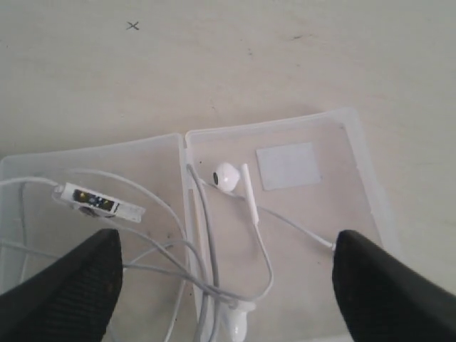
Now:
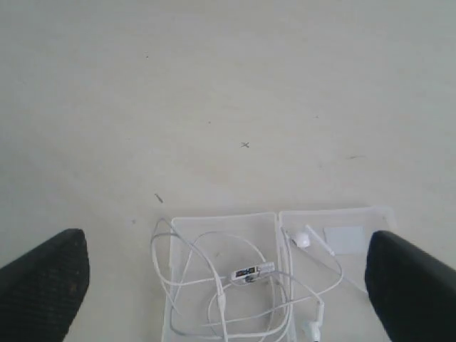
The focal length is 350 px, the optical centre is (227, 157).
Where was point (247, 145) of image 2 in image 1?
[136, 26]
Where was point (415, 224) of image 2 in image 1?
[386, 132]
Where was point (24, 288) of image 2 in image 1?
on the gripper
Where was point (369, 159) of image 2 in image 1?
[320, 40]
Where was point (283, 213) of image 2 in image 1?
[192, 133]
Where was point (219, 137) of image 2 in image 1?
[87, 17]
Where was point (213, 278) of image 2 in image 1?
hidden
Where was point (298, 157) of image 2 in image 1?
[215, 42]
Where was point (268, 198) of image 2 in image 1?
[170, 111]
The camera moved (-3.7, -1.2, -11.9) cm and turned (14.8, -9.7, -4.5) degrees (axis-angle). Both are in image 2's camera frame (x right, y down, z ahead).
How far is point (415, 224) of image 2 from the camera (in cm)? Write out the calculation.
In image 1: (386, 132)
Lens distortion: small
Corrected for the turn = (386, 132) rotated by (-14.8, 9.7, 4.5) degrees = (467, 242)
Parallax in x = 467 − 415 = 52 px
Pixels from centre = 467 − 227 = 240 px
Depth = (focal length × move right − pixels from centre × move ahead) / parallax = (350 × (-3.7) − 240 × (-11.9)) / 52 = (-1295 − (-2856)) / 52 = 1561 / 52 = 30.0 cm
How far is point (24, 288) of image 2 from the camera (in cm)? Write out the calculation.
In image 1: it moves with the camera, so can't triangulate
Estimated depth ≈ 8.5 cm
